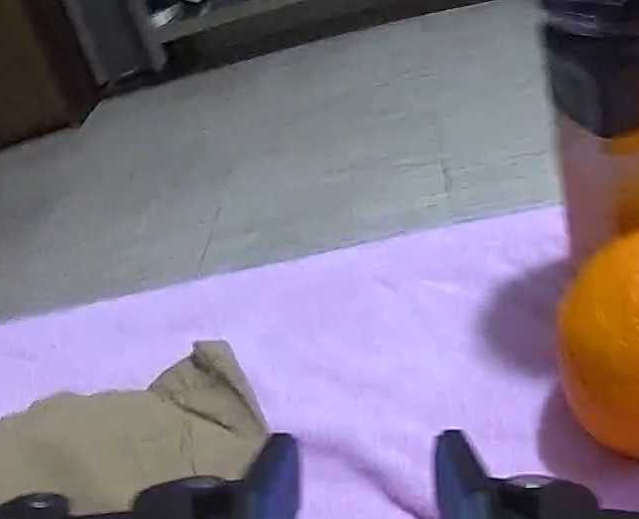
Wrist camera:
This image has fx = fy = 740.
Input: What's the distance from my viewpoint to the spot at (x=638, y=21)?
Output: roughly 24.2 centimeters
Input: In terms of distance to the camera, which is greater: the spot at (x=239, y=216) or the spot at (x=250, y=332)?
Output: the spot at (x=239, y=216)
Input: Which of the spot at (x=442, y=215) or the spot at (x=78, y=454) is the shorter distance from the camera?
Output: the spot at (x=78, y=454)
